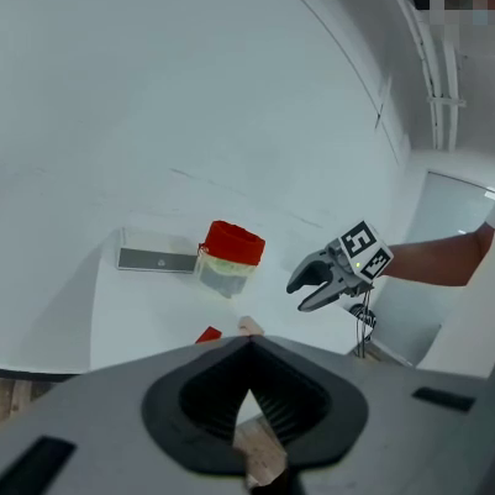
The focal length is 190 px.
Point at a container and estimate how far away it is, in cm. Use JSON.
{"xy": [230, 253], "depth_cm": 50.0}
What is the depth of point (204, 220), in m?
0.703
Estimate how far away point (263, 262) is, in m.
0.974
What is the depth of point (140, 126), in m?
0.460
